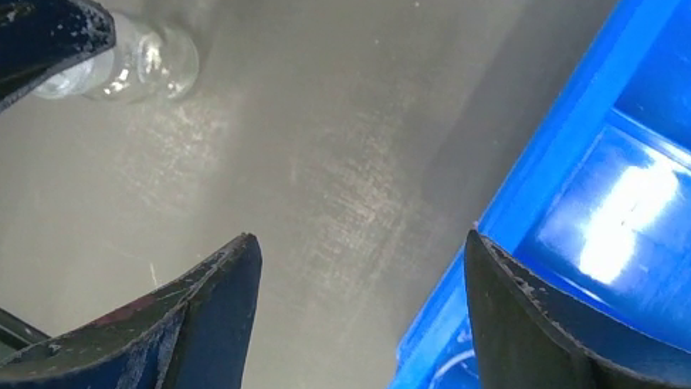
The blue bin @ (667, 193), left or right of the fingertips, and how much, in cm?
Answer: Close to 14.9 centimetres right.
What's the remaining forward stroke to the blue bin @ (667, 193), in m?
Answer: 0.087 metres in the pointing direction.
